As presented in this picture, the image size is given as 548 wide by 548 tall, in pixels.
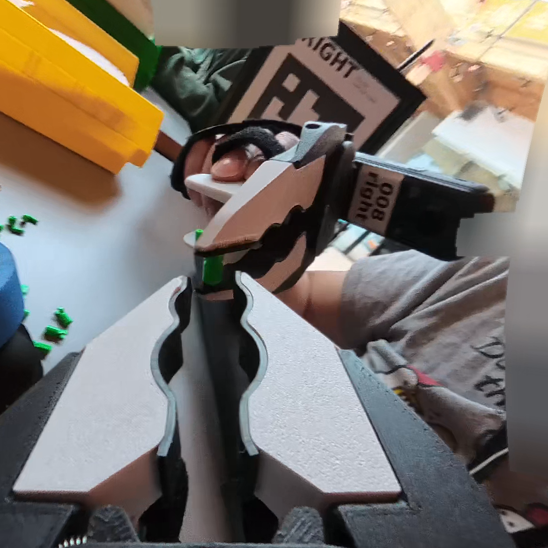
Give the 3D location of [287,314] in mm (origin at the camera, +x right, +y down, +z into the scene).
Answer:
(3, 13, 110)

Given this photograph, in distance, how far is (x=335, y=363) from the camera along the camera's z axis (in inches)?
3.66

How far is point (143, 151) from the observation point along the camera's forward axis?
472 millimetres

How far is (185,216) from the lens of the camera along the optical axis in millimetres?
561

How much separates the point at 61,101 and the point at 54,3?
0.195m

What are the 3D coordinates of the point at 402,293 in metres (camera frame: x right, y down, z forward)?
(0.133, 0.026, 0.436)

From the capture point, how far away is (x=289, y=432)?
7.3 centimetres

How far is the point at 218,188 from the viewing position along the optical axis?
185 millimetres

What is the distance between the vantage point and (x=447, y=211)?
0.789 ft

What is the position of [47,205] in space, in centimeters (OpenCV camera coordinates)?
(-21.4, -6.3, 33.3)

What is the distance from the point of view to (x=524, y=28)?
216.45 inches

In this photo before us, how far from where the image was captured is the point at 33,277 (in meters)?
0.258

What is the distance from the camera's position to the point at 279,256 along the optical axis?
201 millimetres
